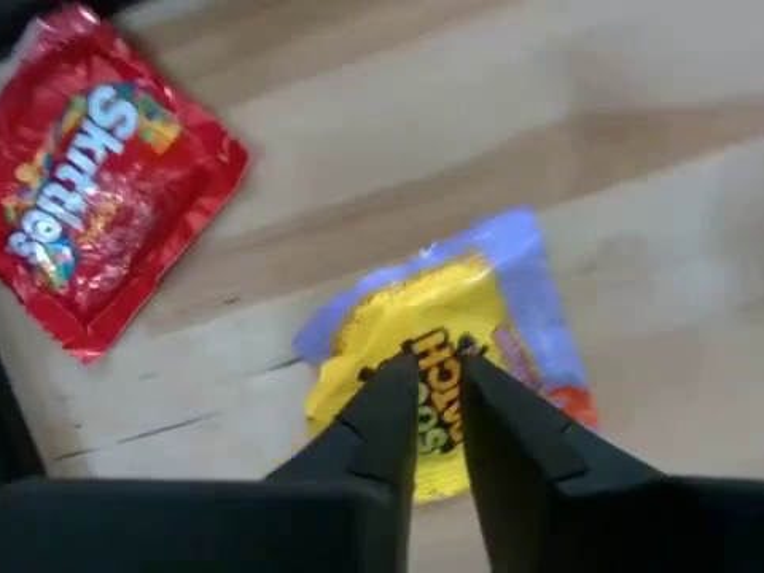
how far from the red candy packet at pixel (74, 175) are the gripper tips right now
Close to 12.0 cm.
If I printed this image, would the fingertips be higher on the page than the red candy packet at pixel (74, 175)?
No.
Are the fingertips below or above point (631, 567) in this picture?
In the picture, the fingertips are above point (631, 567).
